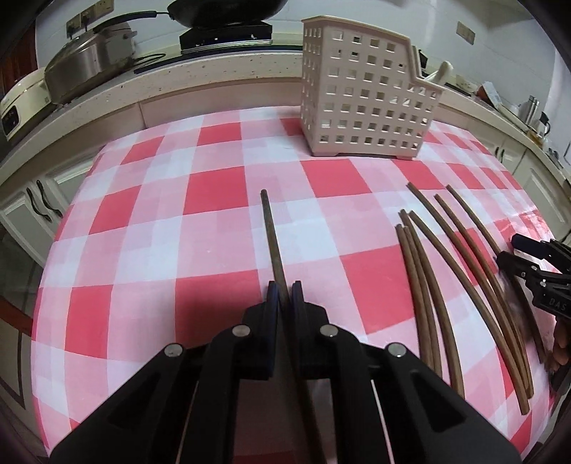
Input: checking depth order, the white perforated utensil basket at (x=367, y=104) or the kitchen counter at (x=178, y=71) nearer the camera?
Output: the white perforated utensil basket
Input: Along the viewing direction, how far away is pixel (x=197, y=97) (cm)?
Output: around 26.8 cm
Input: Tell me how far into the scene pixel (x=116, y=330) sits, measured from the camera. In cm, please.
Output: around 10.6 cm
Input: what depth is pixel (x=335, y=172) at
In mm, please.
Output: around 207 mm
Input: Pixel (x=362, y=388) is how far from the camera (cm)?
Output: around 5.1 cm
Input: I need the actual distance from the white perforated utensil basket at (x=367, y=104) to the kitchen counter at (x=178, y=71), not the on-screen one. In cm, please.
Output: around 25.0 cm
